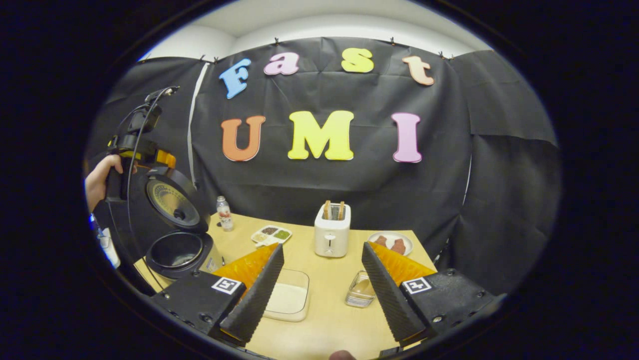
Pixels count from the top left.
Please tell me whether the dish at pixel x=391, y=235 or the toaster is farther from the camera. dish
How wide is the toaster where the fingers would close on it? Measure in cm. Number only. 11.6
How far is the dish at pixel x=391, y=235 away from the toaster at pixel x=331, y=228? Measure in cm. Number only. 34.4
